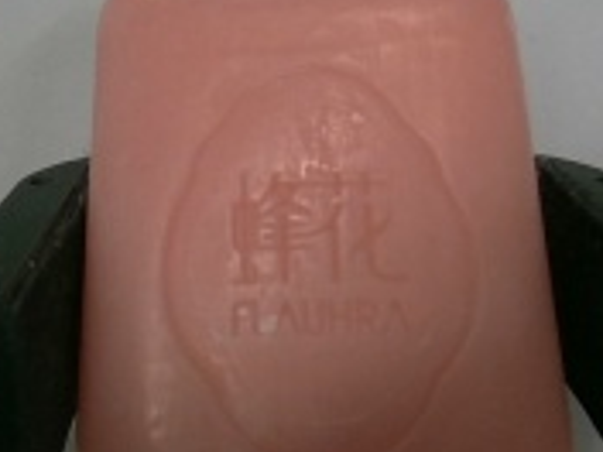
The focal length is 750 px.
Input: what is distance of point (546, 436) to the camera
(in mm) Just the number.
Output: 81
Input: Depth to point (169, 5), please. (in mm) Just the number.
Output: 84
Input: Report the depth value at the soap at (316, 272). (in mm) Just the number.
Output: 79
Input: What distance separates point (388, 39) from the soap at (316, 272) (mm)? Just the number.
Output: 28
Input: What's the camera depth reading for point (549, 378) (mm)? Just the number.
Output: 83
Input: Estimate, in the real 3D scene, the distance from point (546, 436) to point (447, 371). (in mm) Just the number.
Output: 12
Input: Can you tell how far point (532, 309) is from the camera (mm)? Just the number.
Output: 83
Input: Camera-to-point (388, 39) range (mm)? Just the number.
Output: 85
